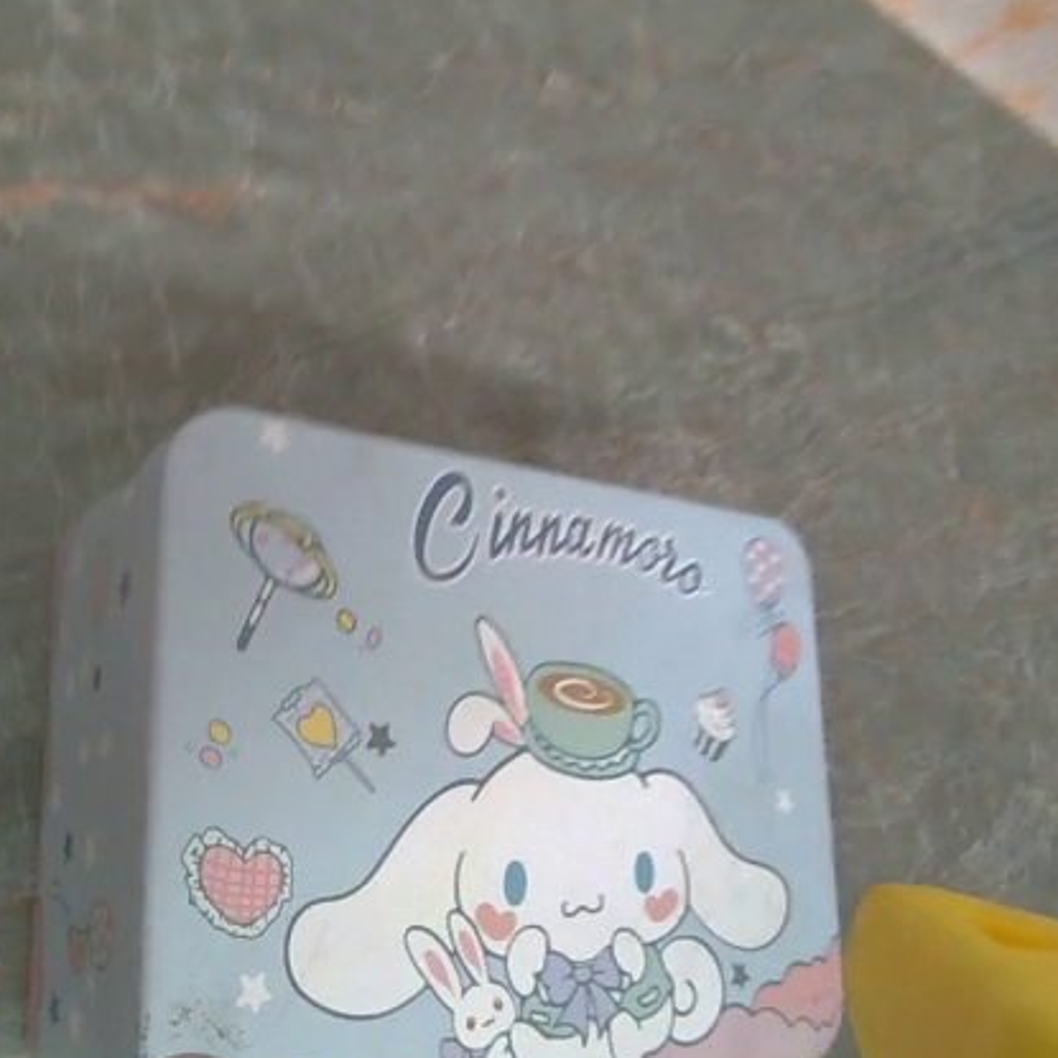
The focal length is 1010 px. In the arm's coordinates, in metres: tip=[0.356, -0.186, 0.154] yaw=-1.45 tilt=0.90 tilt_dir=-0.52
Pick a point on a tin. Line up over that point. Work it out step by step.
Tin: at (439, 817)
Going straight down, the gripper lands at: (126, 878)
Offset right in the image ≈ 0.056 m
Offset up in the image ≈ 0.008 m
Image right, in the arm's axes = (cos(yaw), sin(yaw)) = (cos(-1.45), sin(-1.45)) = (0.121, -0.993)
Image up, in the arm's axes = (-sin(yaw), cos(yaw)) = (0.993, 0.121)
Move = offset right × image right + offset up × image up = 0.056 × (0.121, -0.993) + 0.008 × (0.993, 0.121) = (0.015, -0.055) m
Goal = tip + move = (0.356, -0.186) + (0.015, -0.055) = (0.371, -0.241) m
Length of the move = √(0.015² + (-0.055)²) = 0.057 m
Lined up to begin with (within 0.02 m)? 0.057 ≥ 0.02, so no
